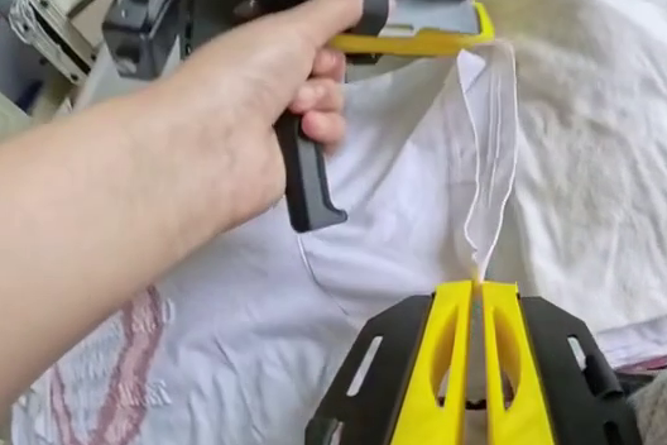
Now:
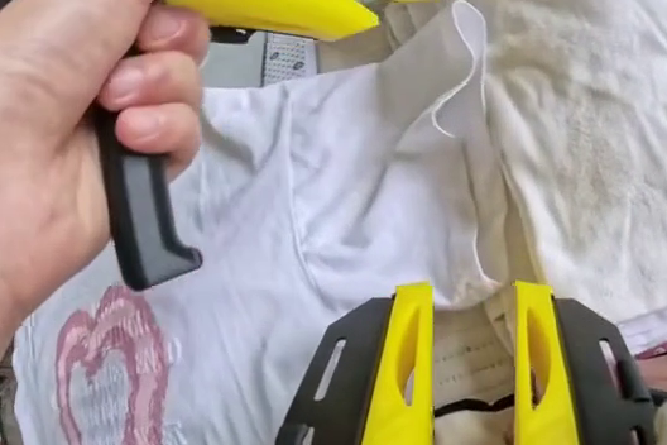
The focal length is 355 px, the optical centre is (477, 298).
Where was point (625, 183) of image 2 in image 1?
[615, 207]
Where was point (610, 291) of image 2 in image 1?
[594, 303]
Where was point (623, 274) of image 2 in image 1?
[607, 289]
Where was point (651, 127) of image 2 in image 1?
[642, 159]
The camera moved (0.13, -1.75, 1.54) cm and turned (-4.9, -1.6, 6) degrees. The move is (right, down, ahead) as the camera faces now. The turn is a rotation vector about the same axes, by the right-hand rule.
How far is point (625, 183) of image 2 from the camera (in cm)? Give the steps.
Match in image 1: (615, 207)
Lens distortion: too large to triangulate
Depth by eye ≈ 16.7 cm
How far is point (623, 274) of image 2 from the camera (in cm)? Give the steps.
Match in image 1: (607, 289)
Lens distortion: too large to triangulate
Depth by eye ≈ 17.0 cm
